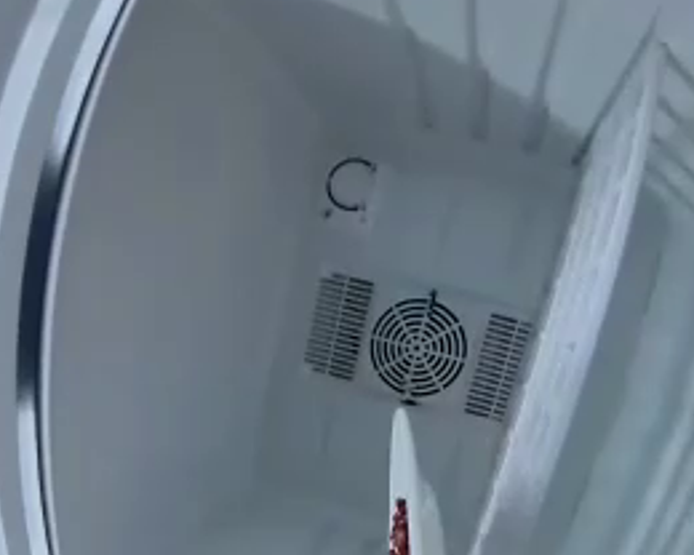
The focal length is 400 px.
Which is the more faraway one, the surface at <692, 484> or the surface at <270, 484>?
surface at <270, 484>
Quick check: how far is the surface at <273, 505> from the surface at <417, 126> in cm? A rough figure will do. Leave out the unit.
35
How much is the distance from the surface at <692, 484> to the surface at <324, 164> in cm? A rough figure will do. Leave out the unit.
40
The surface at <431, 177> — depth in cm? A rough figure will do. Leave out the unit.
34
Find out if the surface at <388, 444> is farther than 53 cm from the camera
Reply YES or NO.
NO.
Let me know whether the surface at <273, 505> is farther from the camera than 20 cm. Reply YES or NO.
YES.
